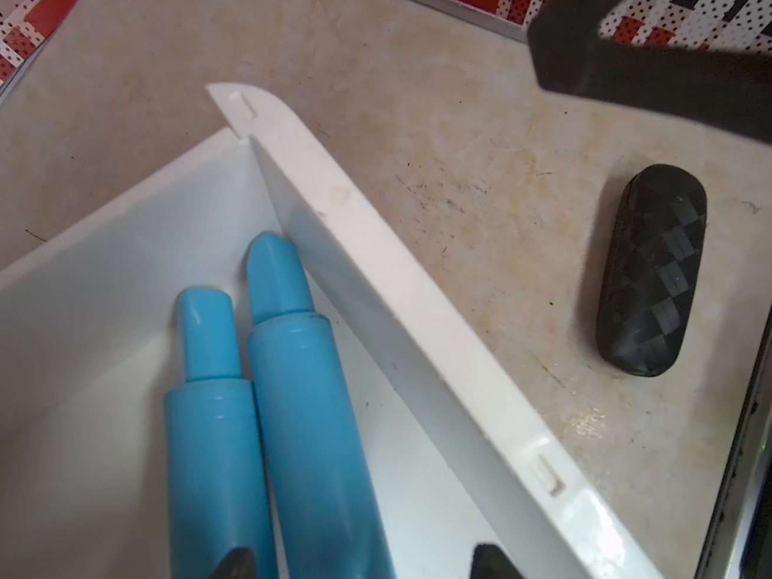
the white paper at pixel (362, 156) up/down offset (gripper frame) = No white paper visible
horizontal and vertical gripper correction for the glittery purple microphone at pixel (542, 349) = Not visible
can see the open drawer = Yes
